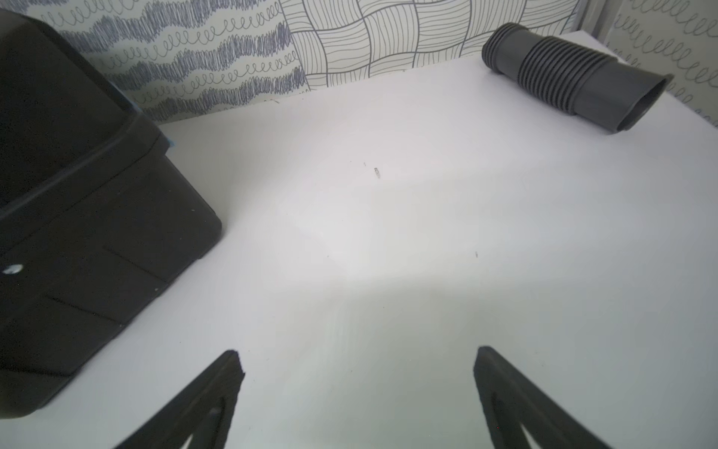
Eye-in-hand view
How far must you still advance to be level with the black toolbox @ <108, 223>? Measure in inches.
3.3in
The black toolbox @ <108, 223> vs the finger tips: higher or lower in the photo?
higher
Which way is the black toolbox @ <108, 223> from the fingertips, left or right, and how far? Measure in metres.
left by 0.164m
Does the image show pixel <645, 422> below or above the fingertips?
below
